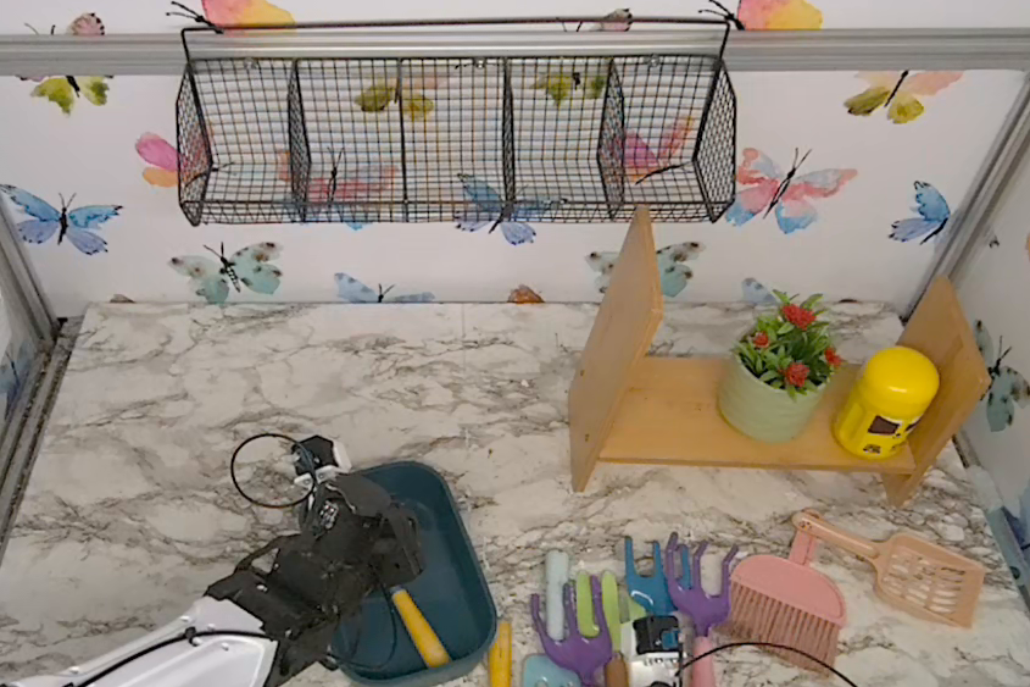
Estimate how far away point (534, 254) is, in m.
1.196
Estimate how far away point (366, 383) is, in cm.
116.6
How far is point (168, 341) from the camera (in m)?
1.216
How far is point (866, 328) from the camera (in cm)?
122.1
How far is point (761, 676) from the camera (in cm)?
92.2
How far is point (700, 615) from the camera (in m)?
0.953
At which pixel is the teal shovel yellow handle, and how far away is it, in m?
(433, 653), 0.913 m
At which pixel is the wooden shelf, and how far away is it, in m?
(630, 406), 1.047 m
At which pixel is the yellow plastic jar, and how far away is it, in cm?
(898, 386), 92.3 cm
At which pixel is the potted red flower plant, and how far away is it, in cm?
(781, 367), 92.1 cm
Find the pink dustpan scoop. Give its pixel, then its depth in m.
(947, 587), 0.982 m
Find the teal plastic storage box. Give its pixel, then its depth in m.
(455, 592), 0.966 m
